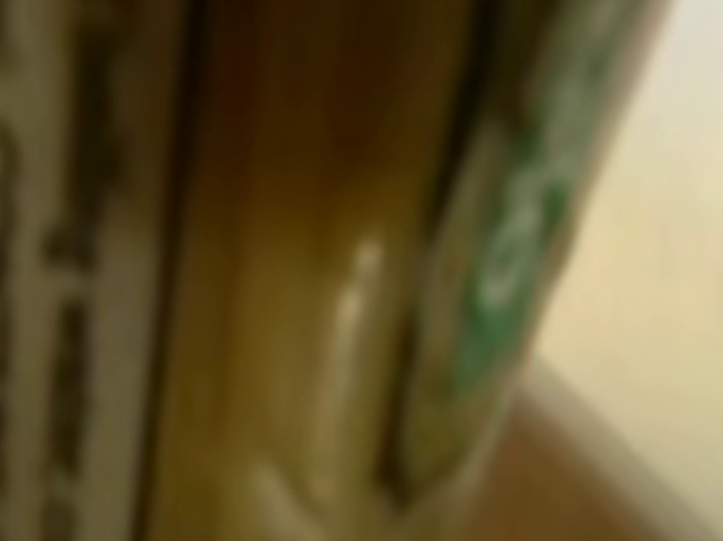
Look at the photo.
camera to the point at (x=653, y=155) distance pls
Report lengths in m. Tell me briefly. From the lens, the point at (x=653, y=155) is about 0.380 m away.
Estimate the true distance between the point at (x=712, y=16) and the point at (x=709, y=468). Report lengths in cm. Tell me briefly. The straight-line distance between the point at (x=712, y=16) and the point at (x=709, y=468) is 27.3 cm.
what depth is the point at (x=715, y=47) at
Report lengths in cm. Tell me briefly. The estimated depth of the point at (x=715, y=47) from the camera is 33.4 cm.
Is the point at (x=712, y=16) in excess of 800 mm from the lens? no
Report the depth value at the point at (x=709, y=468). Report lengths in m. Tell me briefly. The camera is separated from the point at (x=709, y=468) by 0.532 m.
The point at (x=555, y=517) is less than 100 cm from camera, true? yes
